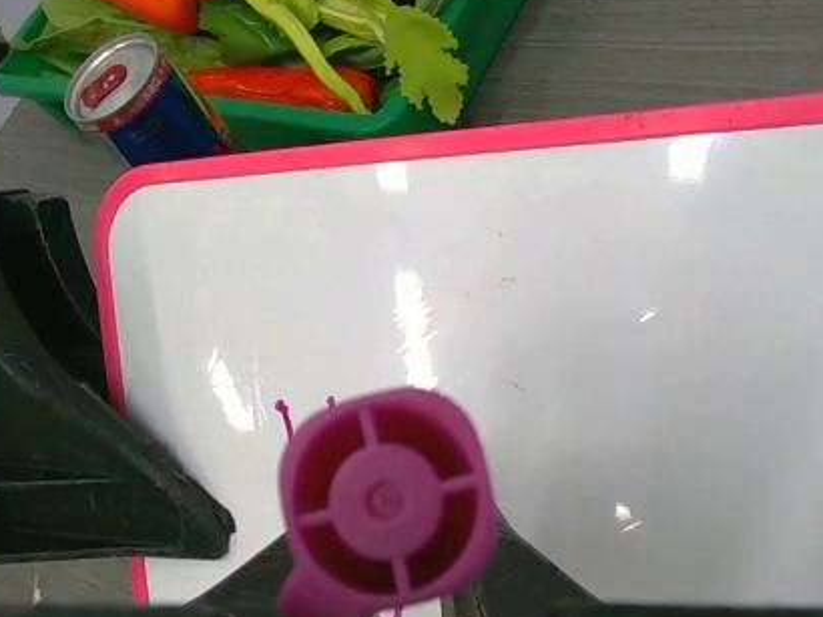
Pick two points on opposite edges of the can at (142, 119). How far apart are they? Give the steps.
Real size ≈ 4.3 cm
Endpoints: (113, 145), (185, 82)
Apparent size = √((185 − 113)² + (145 − 82)²) = 96 px
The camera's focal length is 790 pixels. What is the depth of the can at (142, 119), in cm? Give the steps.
Distance = focal length × real size / apparent size = 790 × 4.3 / 96 = 35.4 cm
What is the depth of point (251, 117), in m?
0.411
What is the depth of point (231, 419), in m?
0.229
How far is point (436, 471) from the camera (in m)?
0.063
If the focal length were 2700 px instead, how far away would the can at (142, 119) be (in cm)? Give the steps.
Distance = focal length × real size / apparent size = 2700 × 4.3 / 96 = 120.9 cm
